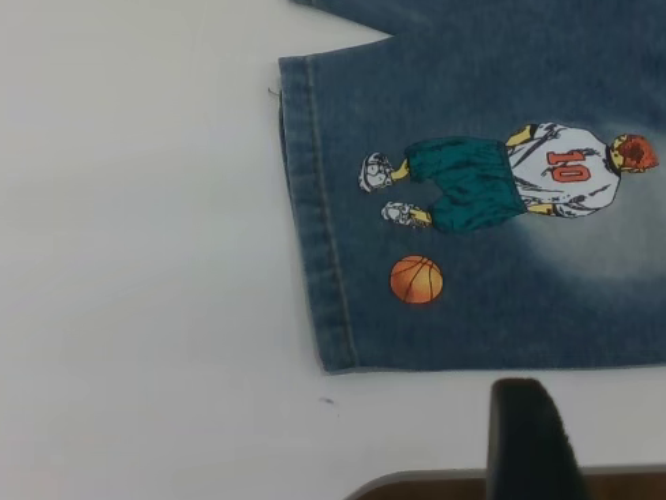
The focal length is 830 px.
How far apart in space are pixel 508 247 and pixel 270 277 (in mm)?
132

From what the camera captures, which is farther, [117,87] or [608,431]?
[117,87]

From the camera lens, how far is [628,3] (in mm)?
520

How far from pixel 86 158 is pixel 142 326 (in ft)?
0.414

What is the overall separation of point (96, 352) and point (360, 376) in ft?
0.468

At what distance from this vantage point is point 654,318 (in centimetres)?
42.2

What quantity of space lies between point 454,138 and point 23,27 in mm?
312

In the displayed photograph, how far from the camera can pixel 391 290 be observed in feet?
1.466

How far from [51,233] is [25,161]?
0.198 ft

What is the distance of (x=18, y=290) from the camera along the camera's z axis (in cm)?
47.8

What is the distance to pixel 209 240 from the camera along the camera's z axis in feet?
1.575

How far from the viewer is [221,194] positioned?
496 millimetres

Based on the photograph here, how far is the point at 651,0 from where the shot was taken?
0.517m

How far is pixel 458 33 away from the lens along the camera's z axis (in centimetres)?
53.1

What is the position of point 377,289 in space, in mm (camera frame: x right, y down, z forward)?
(24, 21, 449)

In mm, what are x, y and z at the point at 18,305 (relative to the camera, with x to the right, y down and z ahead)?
(-174, 31, 474)

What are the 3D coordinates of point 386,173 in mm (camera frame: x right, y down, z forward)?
(31, -45, 485)

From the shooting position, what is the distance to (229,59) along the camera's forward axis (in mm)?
549

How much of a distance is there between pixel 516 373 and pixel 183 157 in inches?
9.38
